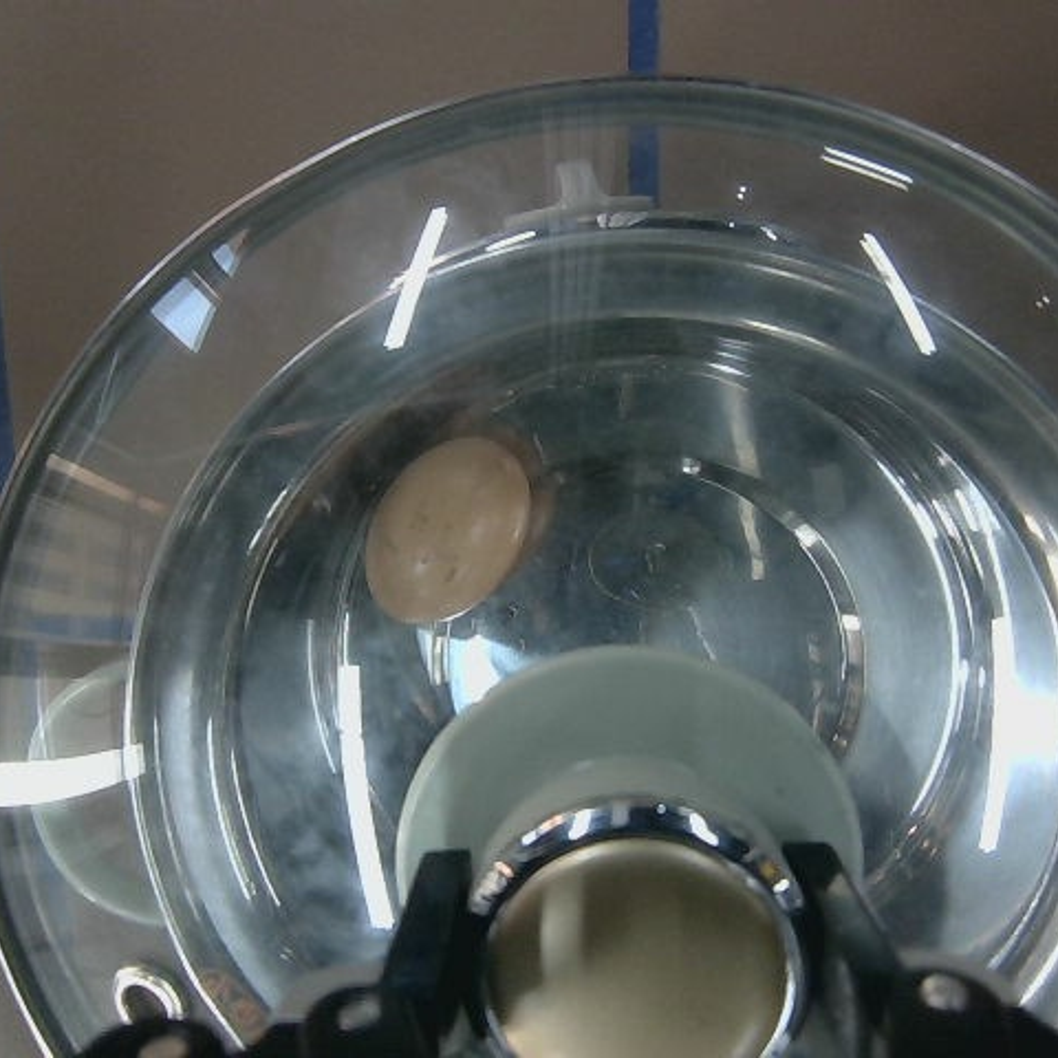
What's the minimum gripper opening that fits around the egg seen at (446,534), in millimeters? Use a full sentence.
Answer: A grasp on the egg seen at (446,534) requires a jaw opening of about 55 millimeters.
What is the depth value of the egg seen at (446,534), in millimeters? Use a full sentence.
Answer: Judging by eye, the egg seen at (446,534) is 273 millimeters from the camera.
